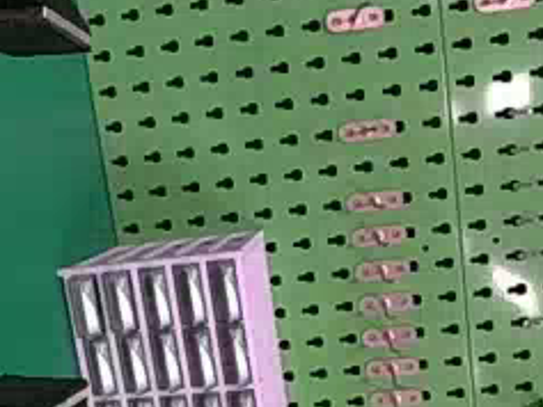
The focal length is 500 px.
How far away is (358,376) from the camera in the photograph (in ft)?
2.38

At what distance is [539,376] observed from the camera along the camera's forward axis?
0.68m

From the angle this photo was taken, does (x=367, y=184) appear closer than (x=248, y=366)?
No

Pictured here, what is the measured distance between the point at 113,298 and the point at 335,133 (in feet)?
1.17

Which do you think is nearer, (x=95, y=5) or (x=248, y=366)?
(x=248, y=366)

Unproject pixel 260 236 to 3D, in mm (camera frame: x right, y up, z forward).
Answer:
(-14, -47, 695)

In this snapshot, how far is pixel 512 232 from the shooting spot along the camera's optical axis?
66.6 centimetres

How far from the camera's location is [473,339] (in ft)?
2.27

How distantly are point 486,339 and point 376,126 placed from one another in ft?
1.14

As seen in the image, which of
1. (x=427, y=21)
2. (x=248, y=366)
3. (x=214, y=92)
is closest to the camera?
(x=248, y=366)

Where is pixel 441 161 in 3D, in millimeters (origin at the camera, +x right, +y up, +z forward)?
(246, 61, 697)

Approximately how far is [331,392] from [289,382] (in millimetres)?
64

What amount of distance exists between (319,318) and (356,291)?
6.9cm

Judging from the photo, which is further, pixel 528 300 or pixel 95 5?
pixel 95 5

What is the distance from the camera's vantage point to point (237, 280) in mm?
574

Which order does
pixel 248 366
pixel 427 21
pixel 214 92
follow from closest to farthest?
pixel 248 366 → pixel 427 21 → pixel 214 92

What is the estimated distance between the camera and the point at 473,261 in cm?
70.5

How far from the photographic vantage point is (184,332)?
1.943ft

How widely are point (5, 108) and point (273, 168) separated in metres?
0.33

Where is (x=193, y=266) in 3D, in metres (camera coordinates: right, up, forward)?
(-0.089, -0.073, 0.582)

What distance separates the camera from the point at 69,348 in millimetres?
611

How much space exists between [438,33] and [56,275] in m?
0.57

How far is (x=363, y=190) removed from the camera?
0.69 m
